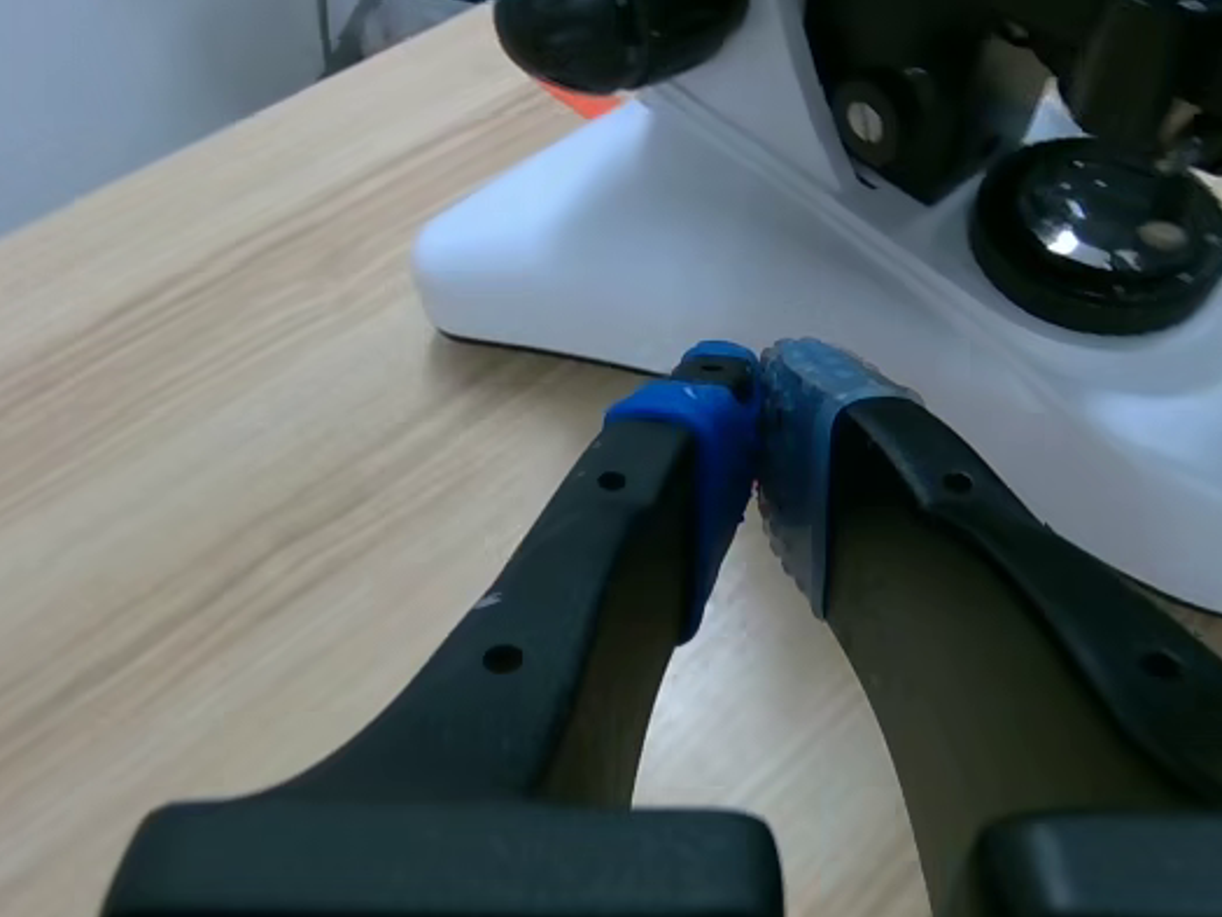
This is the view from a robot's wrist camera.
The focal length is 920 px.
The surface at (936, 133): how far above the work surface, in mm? 105 mm.
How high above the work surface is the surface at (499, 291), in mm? 39 mm.
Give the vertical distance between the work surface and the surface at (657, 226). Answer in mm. 59 mm.
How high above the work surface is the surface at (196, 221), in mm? 0 mm.
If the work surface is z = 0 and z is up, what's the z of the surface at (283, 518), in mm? 0 mm.
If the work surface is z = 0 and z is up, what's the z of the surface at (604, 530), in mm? 178 mm.
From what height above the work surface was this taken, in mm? 254 mm.
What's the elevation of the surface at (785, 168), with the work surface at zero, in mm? 74 mm.
